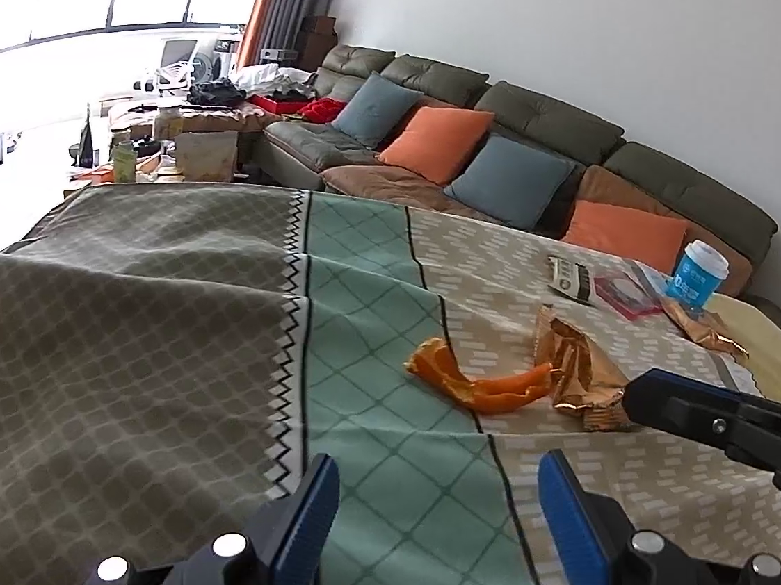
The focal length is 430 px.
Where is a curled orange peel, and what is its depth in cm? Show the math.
Pixel: (476, 383)
Opposite edges: (405, 364), (546, 395)
Span in the image = √((546 - 405)² + (395 - 364)²) = 144 px
Real span ≈ 7.1 cm
Depth = focal length × real span / span in the image = 430 × 7.1 / 144 = 21.2 cm
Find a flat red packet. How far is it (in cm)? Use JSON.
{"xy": [626, 293], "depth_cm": 36.4}
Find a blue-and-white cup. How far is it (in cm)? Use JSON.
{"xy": [699, 276], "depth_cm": 39.3}
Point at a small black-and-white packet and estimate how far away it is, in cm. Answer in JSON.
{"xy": [570, 272], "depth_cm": 34.0}
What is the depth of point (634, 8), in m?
1.179
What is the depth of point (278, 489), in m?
0.135
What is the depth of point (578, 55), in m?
1.417
